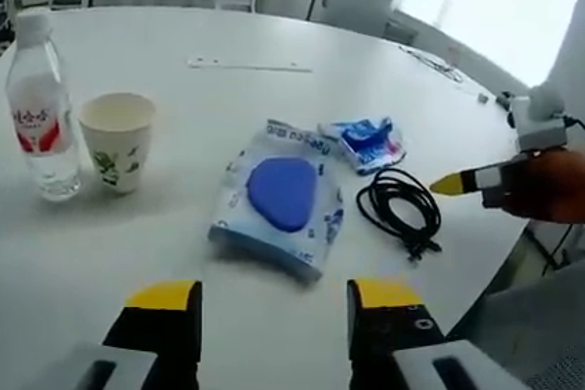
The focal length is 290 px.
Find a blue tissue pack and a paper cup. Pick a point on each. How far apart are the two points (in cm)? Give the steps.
Blue tissue pack: at (281, 202), depth ≈ 29.1 cm
Paper cup: at (115, 119), depth ≈ 25.0 cm
Gap across the image ≈ 17.9 cm
Depth gap = 29.1 - 25.0 = 4.1 cm
Straight-line distance = √(gap across the image² + depth gap²) = √(17.9² + 4.1²) = 18.4 cm
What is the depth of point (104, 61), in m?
0.472
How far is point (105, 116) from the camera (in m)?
0.243
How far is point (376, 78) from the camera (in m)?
0.793
